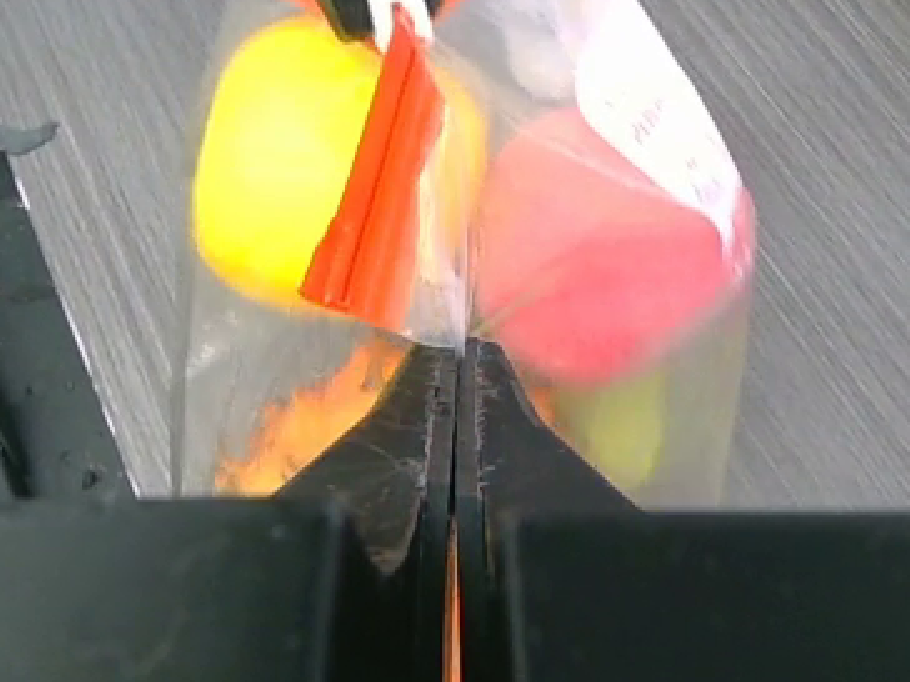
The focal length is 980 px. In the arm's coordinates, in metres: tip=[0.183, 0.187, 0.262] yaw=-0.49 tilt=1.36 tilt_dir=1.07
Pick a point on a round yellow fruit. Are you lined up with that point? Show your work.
Round yellow fruit: at (293, 91)
Where the gripper would land if lowered vertically: (442, 596)
Gap right in the picture ≈ -0.037 m
Gap up in the picture ≈ 0.078 m
Picture right, in the arm's axes = (cos(yaw), sin(yaw)) = (cos(-0.49), sin(-0.49)) = (0.882, -0.471)
Picture up, in the arm's axes = (-sin(yaw), cos(yaw)) = (0.471, 0.882)
Move = gap right × picture right + gap up × picture up = -0.037 × (0.882, -0.471) + 0.078 × (0.471, 0.882) = (0.004, 0.086) m
Goal = tip + move = (0.183, 0.187) + (0.004, 0.086) = (0.187, 0.273) m
Distance to move = √(0.004² + 0.086²) = 0.086 m
Lined up (within 0.02 m)? 0.086 ≥ 0.02, so no
